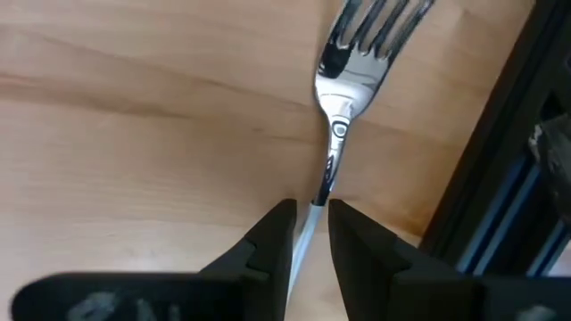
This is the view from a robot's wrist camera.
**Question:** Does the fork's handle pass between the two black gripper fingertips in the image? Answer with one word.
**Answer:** Yes

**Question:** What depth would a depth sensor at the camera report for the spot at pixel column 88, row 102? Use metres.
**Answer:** 0.08 metres

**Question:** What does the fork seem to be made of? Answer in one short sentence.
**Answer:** The fork seems to be made of shiny metal.

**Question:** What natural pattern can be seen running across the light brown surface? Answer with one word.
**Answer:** Grain

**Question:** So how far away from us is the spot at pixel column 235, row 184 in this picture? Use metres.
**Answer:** 0.10 metres

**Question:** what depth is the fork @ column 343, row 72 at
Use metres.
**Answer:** 0.09 metres

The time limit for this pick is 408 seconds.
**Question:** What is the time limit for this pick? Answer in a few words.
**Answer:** 408 seconds

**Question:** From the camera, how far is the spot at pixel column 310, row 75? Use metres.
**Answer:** 0.09 metres

